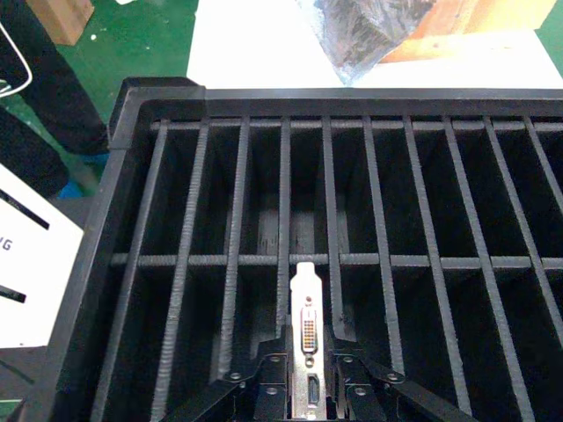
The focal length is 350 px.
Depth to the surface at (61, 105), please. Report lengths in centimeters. 112.7
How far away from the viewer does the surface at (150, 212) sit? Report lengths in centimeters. 25.8
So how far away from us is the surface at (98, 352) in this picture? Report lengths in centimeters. 20.6
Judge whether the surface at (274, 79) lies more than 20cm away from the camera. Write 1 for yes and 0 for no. 1
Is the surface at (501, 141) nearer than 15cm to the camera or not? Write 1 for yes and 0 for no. 0
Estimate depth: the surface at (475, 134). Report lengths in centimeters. 31.6
